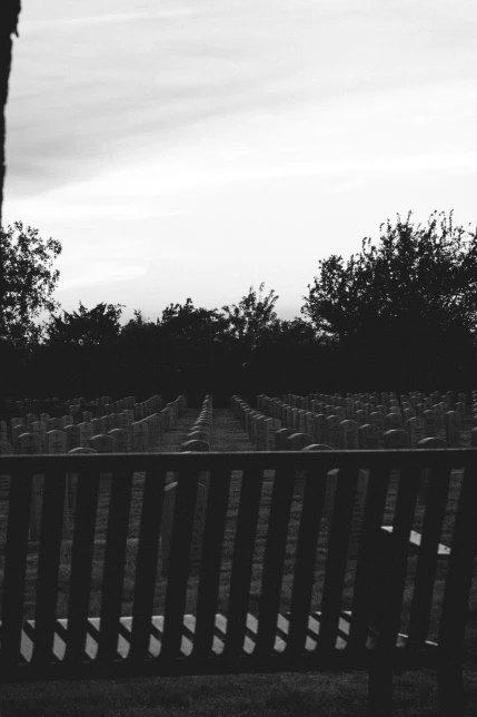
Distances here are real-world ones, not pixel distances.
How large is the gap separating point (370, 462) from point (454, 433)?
17.1 metres

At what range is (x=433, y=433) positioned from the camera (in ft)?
65.9

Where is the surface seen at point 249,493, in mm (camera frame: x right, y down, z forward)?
(35, 421, 3153)

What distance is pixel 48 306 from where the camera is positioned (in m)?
57.4

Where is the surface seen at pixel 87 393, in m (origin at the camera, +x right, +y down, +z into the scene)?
(-7.02, 1.63, 46.89)

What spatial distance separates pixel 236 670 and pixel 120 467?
78 centimetres

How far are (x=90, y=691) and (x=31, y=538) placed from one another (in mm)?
5824

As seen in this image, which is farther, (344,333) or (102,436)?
(344,333)

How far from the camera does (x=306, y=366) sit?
49.9 meters

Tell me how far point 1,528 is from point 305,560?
830 centimetres

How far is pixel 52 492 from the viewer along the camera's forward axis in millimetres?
3045

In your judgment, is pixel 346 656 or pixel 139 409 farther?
pixel 139 409

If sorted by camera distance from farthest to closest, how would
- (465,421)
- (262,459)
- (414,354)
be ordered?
(414,354) > (465,421) > (262,459)

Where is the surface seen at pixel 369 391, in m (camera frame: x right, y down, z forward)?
(6.04, 1.51, 46.75)

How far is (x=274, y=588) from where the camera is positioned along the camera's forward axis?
322cm

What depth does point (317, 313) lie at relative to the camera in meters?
49.5

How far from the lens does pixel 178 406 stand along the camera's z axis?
41.4 m

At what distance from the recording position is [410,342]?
45611mm

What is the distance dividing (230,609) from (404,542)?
1.95 feet

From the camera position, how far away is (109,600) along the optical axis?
3.15 meters

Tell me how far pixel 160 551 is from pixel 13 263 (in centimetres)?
4949

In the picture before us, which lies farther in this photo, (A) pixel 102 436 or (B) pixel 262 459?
(A) pixel 102 436

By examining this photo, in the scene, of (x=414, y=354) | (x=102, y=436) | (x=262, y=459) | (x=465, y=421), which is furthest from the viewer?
(x=414, y=354)
